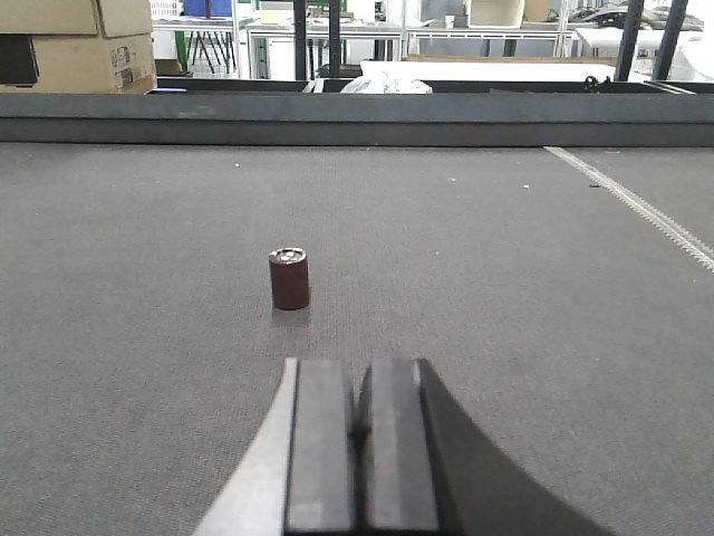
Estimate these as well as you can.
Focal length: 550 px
Q: Please tell me the depth of the spot at pixel (87, 395) as seen from the camera. [centimeters] Return JSON.
A: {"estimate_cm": 35.4}
Q: Quick one: the spot at pixel (86, 276) or the spot at pixel (395, 410), which is farther out from the camera? Return JSON.
A: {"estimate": "spot at pixel (86, 276)"}
Q: Let me check the distance from the spot at pixel (552, 321) to the spot at pixel (504, 203). [centimeters] Return JSON.
A: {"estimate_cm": 26.9}
Q: What is the true 3D distance from the spot at pixel (86, 276) to the spot at pixel (87, 395) (centimeters)? Return JSON.
A: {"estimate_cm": 18.0}
